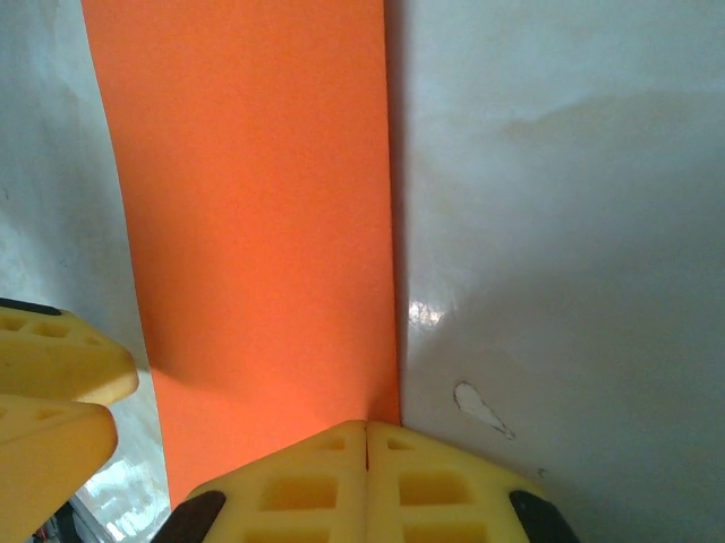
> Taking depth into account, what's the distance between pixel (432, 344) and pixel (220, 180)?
61 mm
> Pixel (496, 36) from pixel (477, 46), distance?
3 mm
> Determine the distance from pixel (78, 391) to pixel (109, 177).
71 mm
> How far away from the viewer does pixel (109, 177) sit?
136 mm
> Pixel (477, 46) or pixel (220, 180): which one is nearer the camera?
pixel (477, 46)
